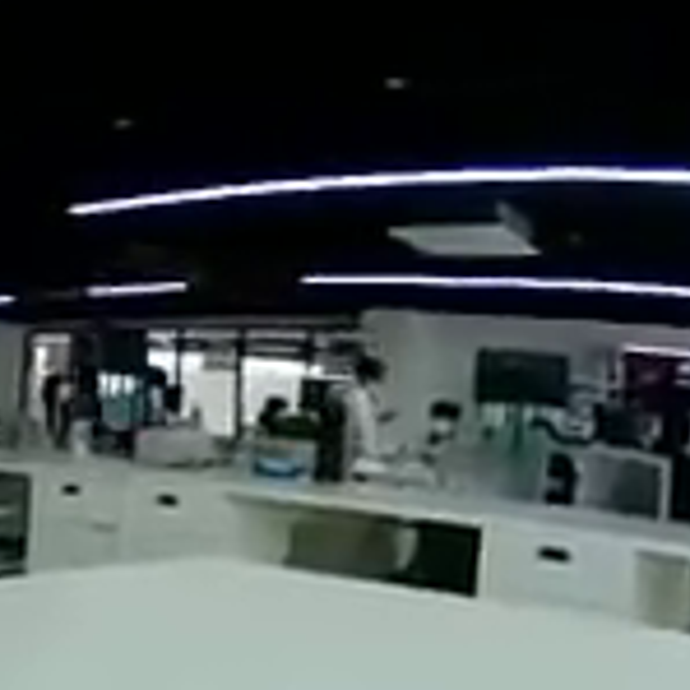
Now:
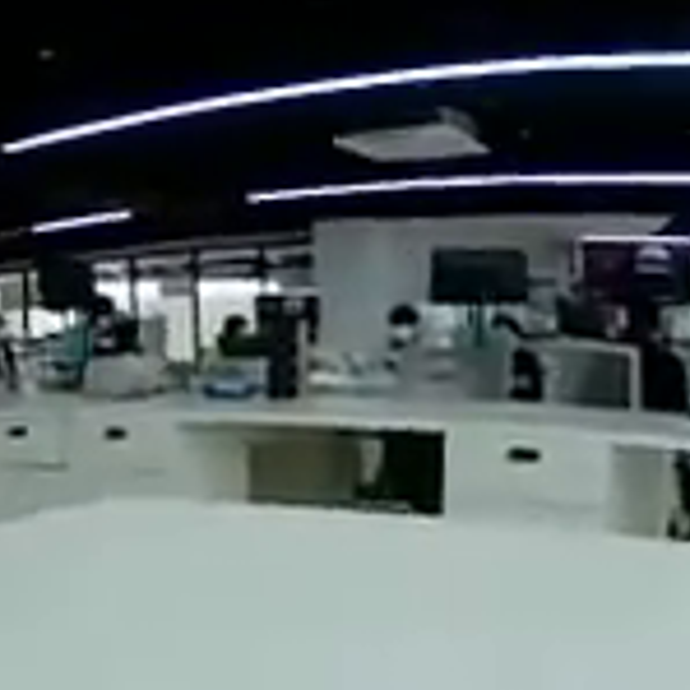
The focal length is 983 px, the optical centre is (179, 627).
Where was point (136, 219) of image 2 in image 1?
[190, 292]
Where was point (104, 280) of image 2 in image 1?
[154, 348]
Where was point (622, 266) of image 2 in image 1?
[662, 378]
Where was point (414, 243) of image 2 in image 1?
[460, 339]
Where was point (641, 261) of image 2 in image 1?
[680, 375]
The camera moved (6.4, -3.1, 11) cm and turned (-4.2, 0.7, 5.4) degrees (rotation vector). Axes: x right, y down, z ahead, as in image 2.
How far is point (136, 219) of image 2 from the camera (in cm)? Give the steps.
In image 1: (190, 292)
Lens distortion: too large to triangulate
Depth by eye ~ 467.7 cm
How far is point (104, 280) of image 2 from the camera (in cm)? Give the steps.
In image 1: (154, 348)
Lens distortion: too large to triangulate
Depth by eye ~ 474.9 cm
